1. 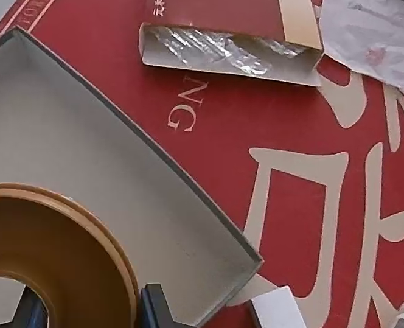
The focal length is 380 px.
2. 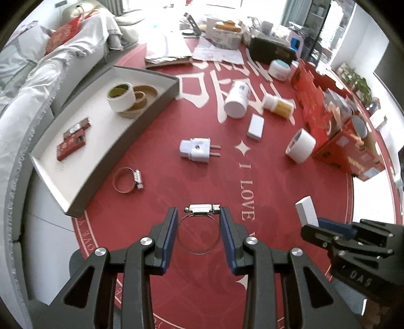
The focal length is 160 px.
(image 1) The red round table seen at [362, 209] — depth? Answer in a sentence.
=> It's about 9.0in away.
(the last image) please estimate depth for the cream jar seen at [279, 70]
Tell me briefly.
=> Roughly 12.3in from the viewpoint.
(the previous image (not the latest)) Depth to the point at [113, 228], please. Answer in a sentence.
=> That's 7.9in.
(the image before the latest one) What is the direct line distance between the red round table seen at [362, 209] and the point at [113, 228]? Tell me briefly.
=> Somewhere around 6.2in.
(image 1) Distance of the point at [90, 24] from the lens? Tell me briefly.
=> Close to 10.3in.
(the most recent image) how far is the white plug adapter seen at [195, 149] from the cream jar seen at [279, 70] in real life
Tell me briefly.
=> Close to 13.8in.
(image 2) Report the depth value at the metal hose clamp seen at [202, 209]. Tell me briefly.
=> Close to 4.8in.
